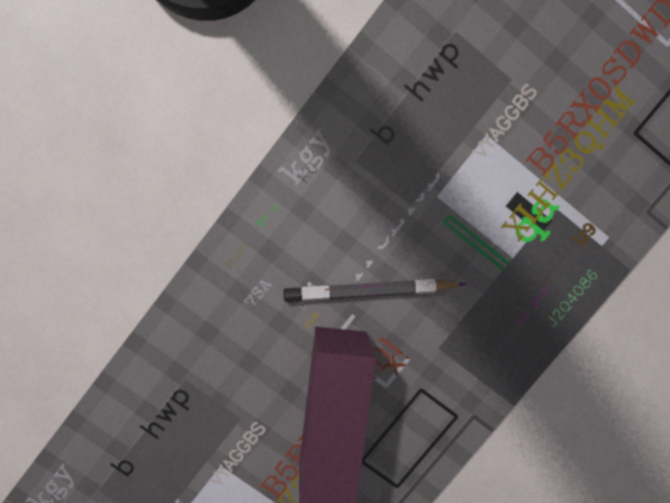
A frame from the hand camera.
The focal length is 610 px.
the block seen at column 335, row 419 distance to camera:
0.374 metres.
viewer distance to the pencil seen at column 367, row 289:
0.408 metres.
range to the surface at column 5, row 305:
0.408 metres.
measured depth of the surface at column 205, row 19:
0.381 metres.
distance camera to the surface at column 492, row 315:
0.426 metres.
